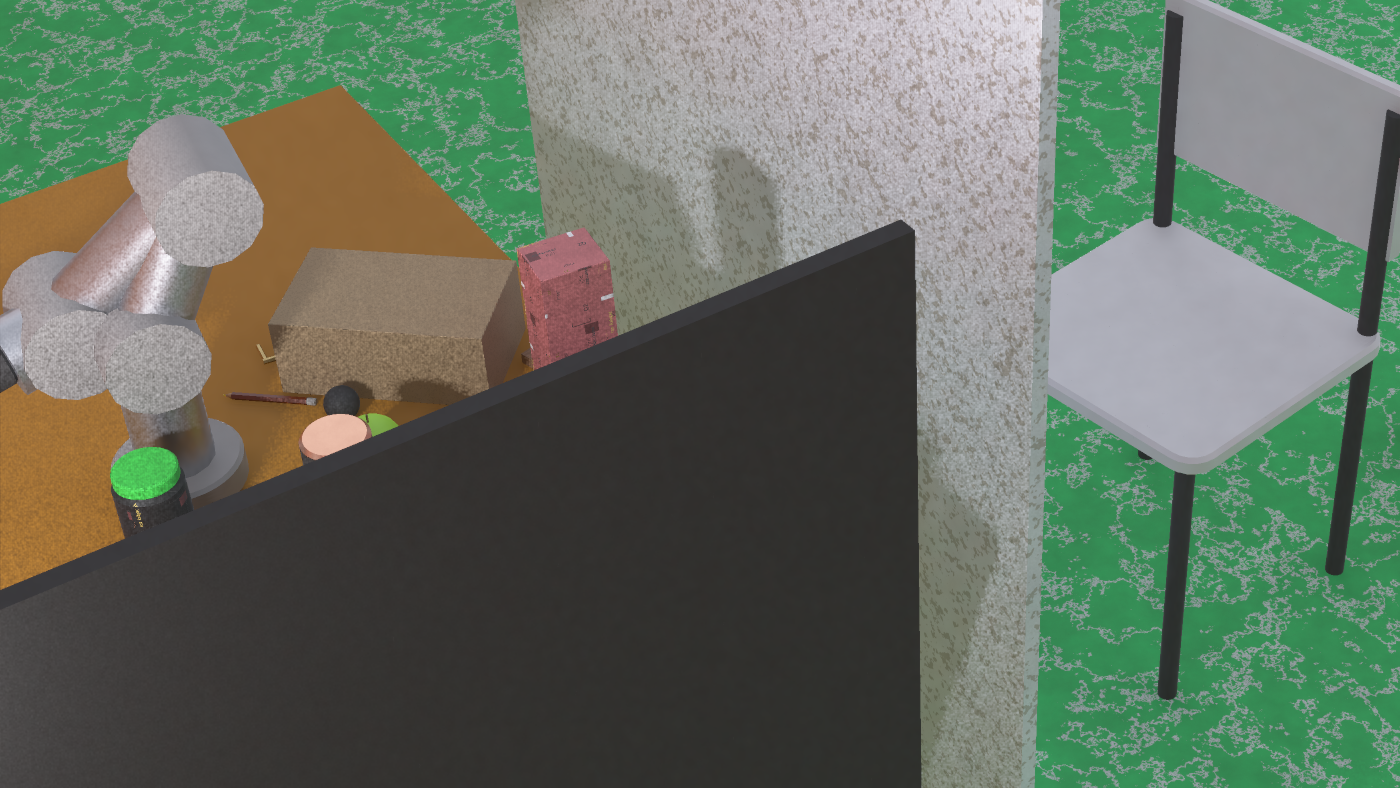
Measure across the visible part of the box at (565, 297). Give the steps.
Actual size: about 9.6 cm
Endpoints: (524, 303), (612, 291)
Size in the image = sqrt((612 - 524)^2 + (303 - 291)^2) = 89 px
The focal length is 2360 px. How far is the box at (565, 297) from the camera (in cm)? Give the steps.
Depth = focal length * actual size / size in the image = 2360 * 9.6 / 89 = 254.6 cm
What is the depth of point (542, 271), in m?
2.452
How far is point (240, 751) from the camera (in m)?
1.835
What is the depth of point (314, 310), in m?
2.585
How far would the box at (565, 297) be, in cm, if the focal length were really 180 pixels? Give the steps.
Depth = focal length * actual size / size in the image = 180 * 9.6 / 89 = 19.4 cm
